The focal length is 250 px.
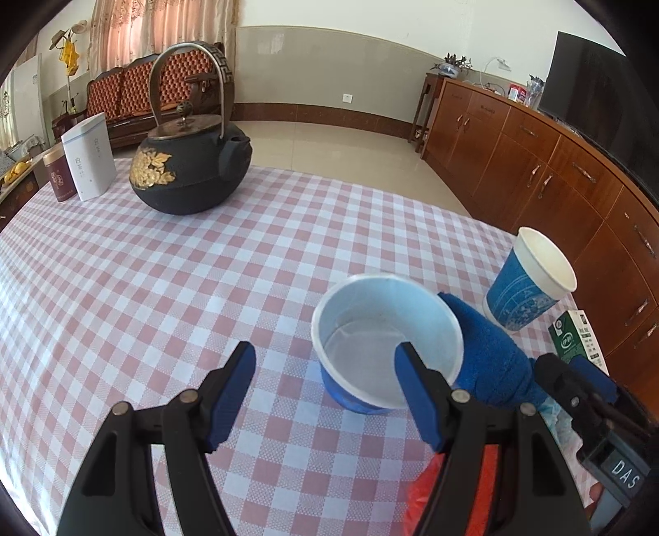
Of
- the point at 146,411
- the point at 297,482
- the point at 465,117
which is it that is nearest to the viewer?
the point at 146,411

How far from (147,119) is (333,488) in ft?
6.84

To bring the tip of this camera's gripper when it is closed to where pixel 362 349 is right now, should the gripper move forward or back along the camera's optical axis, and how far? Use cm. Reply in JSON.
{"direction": "forward", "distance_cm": 4.0}

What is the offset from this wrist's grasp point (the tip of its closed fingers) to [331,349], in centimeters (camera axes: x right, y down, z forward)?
(0.7, 1.2, 3.7)

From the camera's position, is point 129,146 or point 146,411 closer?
point 146,411

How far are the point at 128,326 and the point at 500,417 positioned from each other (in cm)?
23.4

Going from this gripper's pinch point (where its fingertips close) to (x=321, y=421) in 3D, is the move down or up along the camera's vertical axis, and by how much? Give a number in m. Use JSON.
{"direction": "down", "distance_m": 0.050}

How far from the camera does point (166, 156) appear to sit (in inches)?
7.02

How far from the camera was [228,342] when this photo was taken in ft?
0.53

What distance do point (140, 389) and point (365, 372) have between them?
0.513ft

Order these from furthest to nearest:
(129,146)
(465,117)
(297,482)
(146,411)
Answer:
(129,146) → (465,117) → (297,482) → (146,411)

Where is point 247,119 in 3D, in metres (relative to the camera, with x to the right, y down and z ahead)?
(-0.699, -1.520, 1.944)

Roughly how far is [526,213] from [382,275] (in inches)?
46.19

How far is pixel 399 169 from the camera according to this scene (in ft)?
5.14

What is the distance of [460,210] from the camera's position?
129.1 cm

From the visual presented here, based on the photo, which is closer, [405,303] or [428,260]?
[405,303]

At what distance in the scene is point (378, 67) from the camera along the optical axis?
157.3cm

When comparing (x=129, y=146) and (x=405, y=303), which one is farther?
(x=129, y=146)

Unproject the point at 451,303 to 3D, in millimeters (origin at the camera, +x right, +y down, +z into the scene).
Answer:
(89, 16, 156)

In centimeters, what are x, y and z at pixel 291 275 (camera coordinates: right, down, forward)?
(-2.5, -0.5, 20.9)

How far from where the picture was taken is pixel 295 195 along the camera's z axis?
29.2cm

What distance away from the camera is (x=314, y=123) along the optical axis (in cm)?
203.2

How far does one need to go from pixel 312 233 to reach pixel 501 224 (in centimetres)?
122.5

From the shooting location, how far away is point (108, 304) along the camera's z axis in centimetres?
16.1

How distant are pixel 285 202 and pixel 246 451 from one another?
0.25 metres

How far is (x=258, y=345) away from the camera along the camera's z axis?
164 mm

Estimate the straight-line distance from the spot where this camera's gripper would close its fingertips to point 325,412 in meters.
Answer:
0.05
